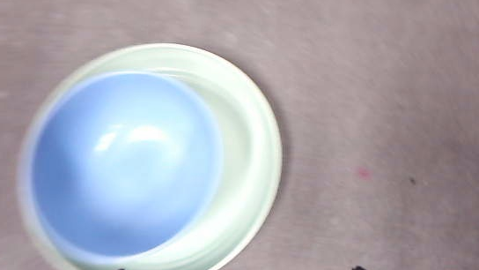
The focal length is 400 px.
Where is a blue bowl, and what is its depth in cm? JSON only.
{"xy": [125, 160], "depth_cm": 33.6}
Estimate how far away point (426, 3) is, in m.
0.36
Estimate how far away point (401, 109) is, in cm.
33.4
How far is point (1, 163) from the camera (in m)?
0.34
